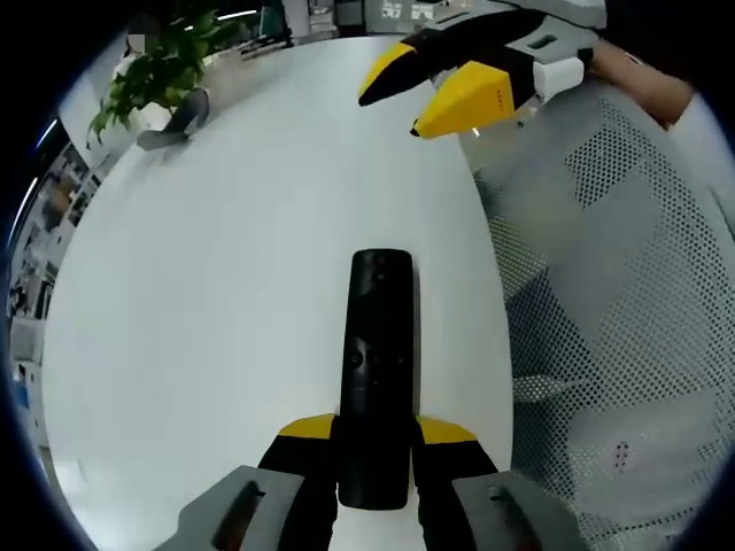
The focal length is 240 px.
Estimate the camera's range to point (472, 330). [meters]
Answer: around 0.143 meters
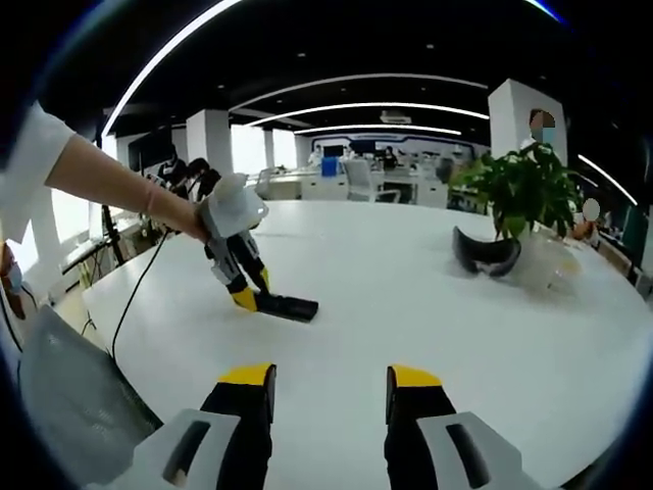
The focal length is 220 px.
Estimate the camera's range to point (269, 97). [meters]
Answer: around 3.144 meters
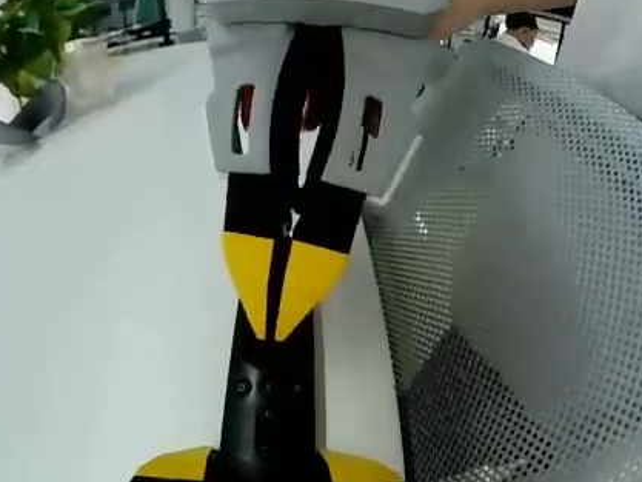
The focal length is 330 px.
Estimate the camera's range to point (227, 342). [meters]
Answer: around 0.151 meters
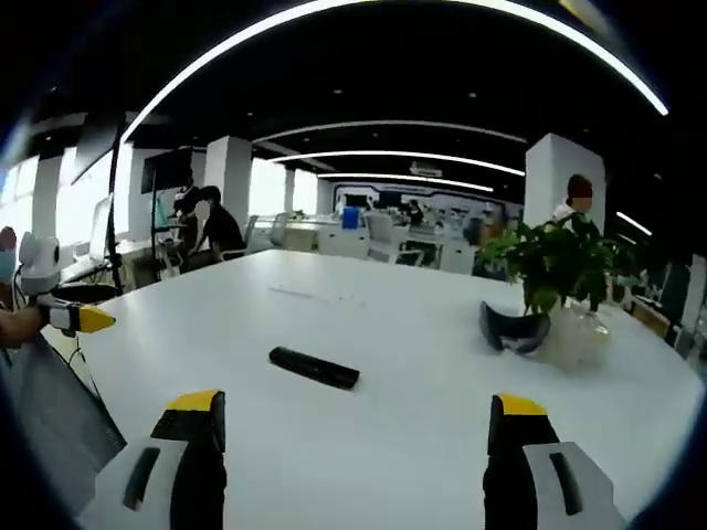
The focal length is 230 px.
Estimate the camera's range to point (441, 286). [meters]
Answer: around 0.831 meters
